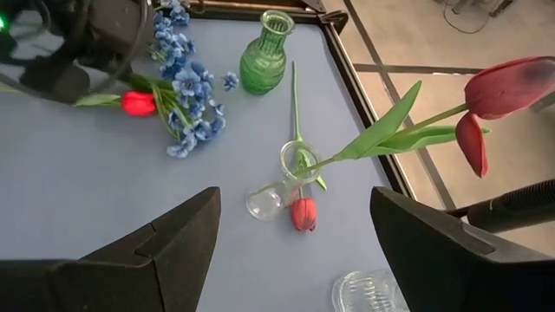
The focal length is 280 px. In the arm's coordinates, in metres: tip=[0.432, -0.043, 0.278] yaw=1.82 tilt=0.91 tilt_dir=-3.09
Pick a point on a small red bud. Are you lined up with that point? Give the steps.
Small red bud: pixel (302, 211)
Going straight down, the gripper lands at: (227, 280)
Offset right in the picture ≈ 0.093 m
Offset up in the picture ≈ 0.088 m
Picture right, in the arm's axes = (cos(yaw), sin(yaw)) = (cos(1.82), sin(1.82)) = (-0.247, 0.969)
Picture up, in the arm's axes = (-sin(yaw), cos(yaw)) = (-0.969, -0.247)
Move = offset right × picture right + offset up × picture up = 0.093 × (-0.247, 0.969) + 0.088 × (-0.969, -0.247) = (-0.108, 0.068) m
New position = tip + move = (0.432, -0.043) + (-0.108, 0.068) = (0.324, 0.025) m
Distance to move = √((-0.108)² + 0.068²) = 0.128 m
Lined up (within 0.02 m)? 0.128 ≥ 0.02, so no
